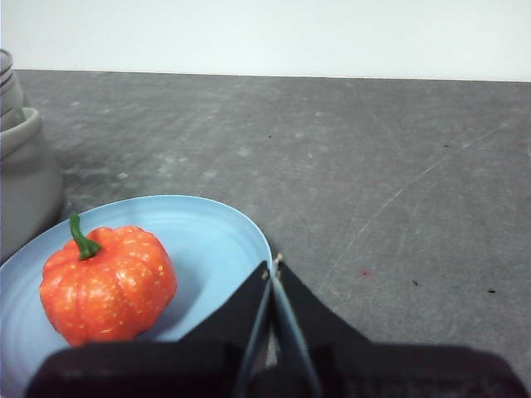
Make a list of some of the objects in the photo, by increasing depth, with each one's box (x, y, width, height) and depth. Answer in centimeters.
orange pumpkin: [40, 215, 138, 131], 21.6 cm
gray ceramic pot: [0, 51, 63, 211], 29.2 cm
light blue plate: [0, 196, 272, 202], 31.7 cm

